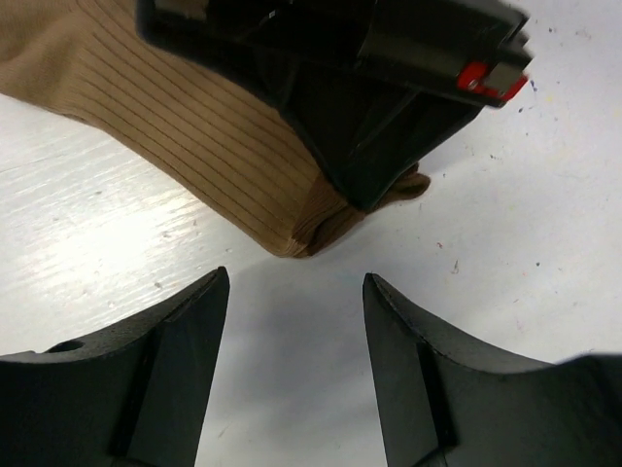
- For this image, determine the depth of point (439,295). I need it in centimetres.
- 19.7 centimetres
- what is distance of the tan sock at (194,127) to the camera
I need it in centimetres.
- 17.9 centimetres
- How far is point (309,287) from where the picture was taken (centimetres)?
- 18.8 centimetres
- How far from point (439,295) is the tan sock at (194,127) (centimetres)?
- 14.8 centimetres
